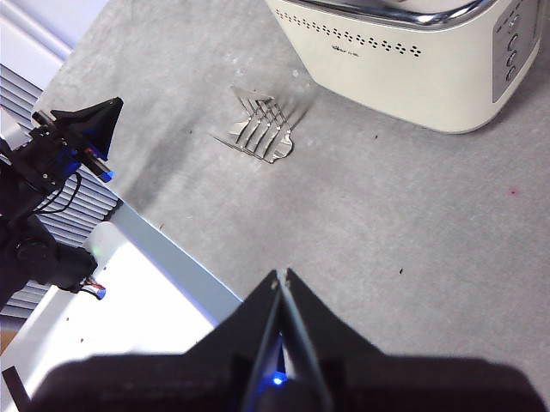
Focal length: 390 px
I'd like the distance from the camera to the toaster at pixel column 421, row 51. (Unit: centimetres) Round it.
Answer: 31 cm
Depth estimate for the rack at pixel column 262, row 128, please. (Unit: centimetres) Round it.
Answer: 55 cm
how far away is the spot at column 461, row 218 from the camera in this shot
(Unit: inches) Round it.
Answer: 15 in
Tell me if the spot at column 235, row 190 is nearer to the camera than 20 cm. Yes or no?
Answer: No
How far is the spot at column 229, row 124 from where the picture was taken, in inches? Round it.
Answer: 23 in
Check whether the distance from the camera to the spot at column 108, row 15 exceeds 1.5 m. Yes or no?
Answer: No
